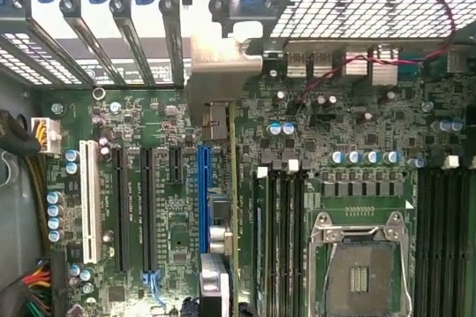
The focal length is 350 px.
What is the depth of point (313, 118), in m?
0.247
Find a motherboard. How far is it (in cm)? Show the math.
Pixel: (345, 237)
Edge pixels: (53, 233), (473, 233)
Span in the image = 473 - 53 = 420 px
True span ≈ 31.2 cm
Depth = focal length * true span / span in the image = 350 * 31.2 / 420 = 26.0 cm
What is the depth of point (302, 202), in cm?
25.1
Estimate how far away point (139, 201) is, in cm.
25.4
